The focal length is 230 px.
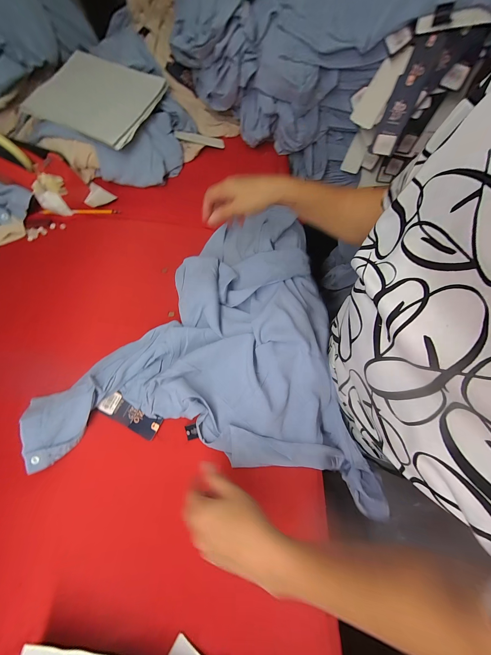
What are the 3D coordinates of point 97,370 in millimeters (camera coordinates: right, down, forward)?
(-263, 76, 410)

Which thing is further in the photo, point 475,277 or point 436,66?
point 436,66

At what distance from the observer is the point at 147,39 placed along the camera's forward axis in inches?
21.61

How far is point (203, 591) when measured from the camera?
0.36 m

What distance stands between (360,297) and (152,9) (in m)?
0.88

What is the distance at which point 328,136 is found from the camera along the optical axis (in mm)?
567

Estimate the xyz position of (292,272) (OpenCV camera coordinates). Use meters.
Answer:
(0.095, -0.111, 0.468)

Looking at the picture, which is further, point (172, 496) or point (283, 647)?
point (172, 496)

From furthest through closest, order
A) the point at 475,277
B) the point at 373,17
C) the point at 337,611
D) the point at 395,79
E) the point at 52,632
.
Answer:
the point at 395,79
the point at 373,17
the point at 52,632
the point at 337,611
the point at 475,277

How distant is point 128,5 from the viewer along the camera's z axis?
0.58 metres

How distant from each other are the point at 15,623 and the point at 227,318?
0.53 m

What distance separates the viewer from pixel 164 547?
0.41m

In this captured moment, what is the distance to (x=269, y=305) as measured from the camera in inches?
16.86

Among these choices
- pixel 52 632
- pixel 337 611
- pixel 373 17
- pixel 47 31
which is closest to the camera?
pixel 337 611

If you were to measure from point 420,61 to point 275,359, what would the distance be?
22.73 inches

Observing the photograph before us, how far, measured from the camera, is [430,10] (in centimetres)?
36.7

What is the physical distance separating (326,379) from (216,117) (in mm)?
676

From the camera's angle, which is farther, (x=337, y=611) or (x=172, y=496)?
(x=172, y=496)

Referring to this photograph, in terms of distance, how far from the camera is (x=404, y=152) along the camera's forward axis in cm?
53.4

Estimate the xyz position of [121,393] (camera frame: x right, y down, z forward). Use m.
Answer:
(-0.219, 0.117, 0.410)

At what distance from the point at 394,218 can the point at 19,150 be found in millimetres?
692

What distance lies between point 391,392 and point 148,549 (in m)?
0.47

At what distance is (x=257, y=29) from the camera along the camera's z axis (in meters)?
0.42
